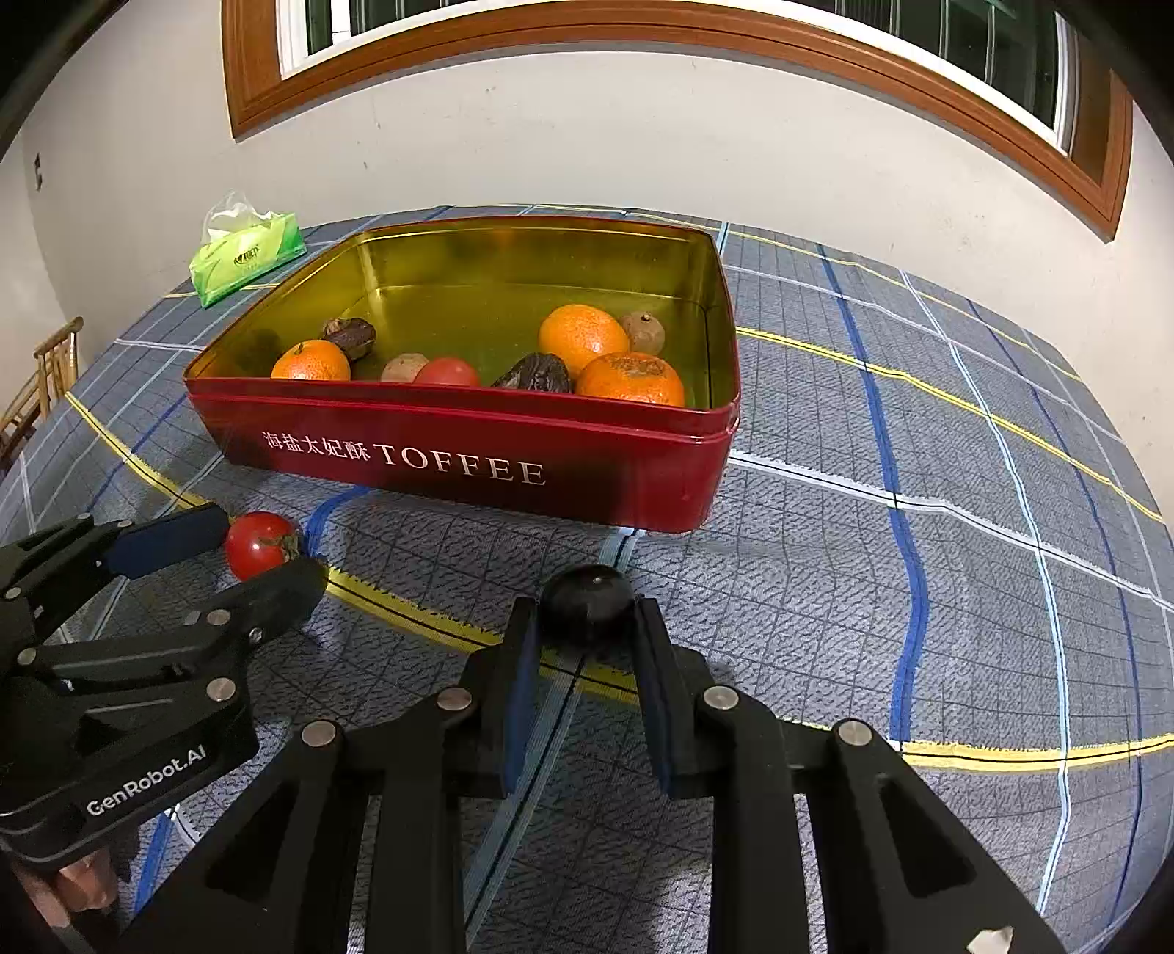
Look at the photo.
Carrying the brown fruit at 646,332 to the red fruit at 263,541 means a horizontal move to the left in the frame.
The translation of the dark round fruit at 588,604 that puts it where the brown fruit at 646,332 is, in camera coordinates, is 1 inch right, 4 inches up and 3 inches forward.
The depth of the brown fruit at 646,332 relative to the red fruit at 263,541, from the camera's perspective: farther.
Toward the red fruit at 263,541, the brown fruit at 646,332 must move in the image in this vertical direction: down.
